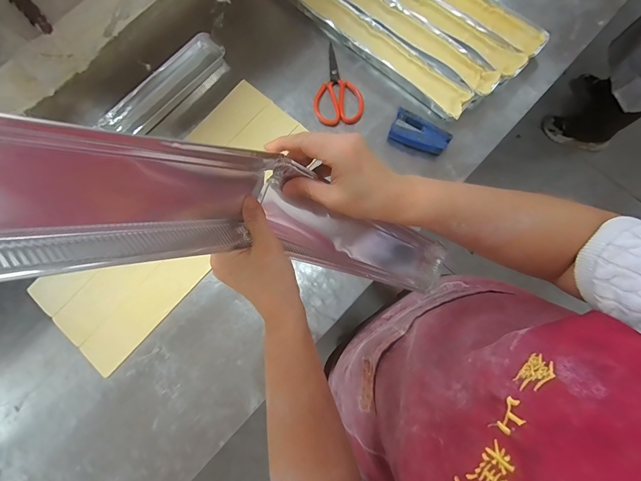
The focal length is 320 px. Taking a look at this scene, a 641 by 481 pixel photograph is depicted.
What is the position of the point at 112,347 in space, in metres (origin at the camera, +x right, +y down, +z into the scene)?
(-0.387, 0.198, 0.591)

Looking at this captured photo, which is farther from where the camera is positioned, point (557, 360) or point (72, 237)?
point (557, 360)

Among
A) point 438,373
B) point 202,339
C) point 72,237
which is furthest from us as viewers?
point 202,339

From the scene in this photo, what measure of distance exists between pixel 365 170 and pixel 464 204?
103 millimetres

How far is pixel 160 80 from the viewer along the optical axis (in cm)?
67.7

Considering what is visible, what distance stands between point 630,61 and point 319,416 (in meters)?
1.535

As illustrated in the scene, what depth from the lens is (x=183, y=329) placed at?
589 millimetres

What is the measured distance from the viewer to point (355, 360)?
0.485m

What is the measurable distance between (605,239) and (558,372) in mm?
137

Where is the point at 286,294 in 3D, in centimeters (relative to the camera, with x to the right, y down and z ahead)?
(-3.1, 4.9, 28.7)

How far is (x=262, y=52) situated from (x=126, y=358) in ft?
2.259

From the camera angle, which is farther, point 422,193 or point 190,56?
point 190,56

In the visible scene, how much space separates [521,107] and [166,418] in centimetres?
89.7

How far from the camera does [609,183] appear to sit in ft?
4.782

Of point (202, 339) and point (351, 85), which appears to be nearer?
point (202, 339)

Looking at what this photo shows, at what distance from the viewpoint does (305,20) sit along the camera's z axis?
719mm

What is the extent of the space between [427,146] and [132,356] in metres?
0.675

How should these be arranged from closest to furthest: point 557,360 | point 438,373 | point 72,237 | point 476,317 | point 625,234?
point 72,237, point 557,360, point 625,234, point 438,373, point 476,317

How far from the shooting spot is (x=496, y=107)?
0.653m

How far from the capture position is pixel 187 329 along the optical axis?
1.934ft

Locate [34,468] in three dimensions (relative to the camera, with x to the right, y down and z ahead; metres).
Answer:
(-0.496, 0.396, 0.552)

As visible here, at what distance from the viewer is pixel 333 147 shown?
0.900 feet

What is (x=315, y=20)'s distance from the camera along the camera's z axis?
27.80 inches
